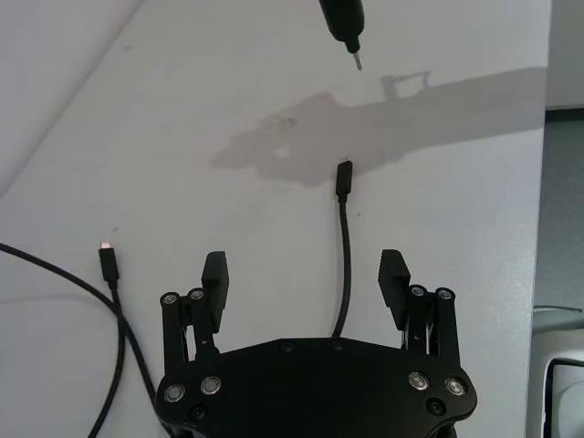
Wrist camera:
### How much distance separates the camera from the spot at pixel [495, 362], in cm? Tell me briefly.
From the viewpoint of this photo, the spot at pixel [495, 362] is 21.7 centimeters away.

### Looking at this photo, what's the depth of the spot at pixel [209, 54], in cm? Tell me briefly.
The spot at pixel [209, 54] has a depth from the camera of 43.7 centimeters.

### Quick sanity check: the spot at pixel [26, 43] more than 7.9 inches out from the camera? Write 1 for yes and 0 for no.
1

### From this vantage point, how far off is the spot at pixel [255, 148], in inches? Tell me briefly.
The distance between the lens and the spot at pixel [255, 148] is 13.5 inches.

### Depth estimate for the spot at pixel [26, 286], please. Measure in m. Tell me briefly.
Along the camera's viewing axis, the spot at pixel [26, 286] is 0.325 meters out.

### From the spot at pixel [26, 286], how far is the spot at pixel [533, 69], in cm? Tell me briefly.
The distance from the spot at pixel [26, 286] to the spot at pixel [533, 69] is 48.9 centimeters.

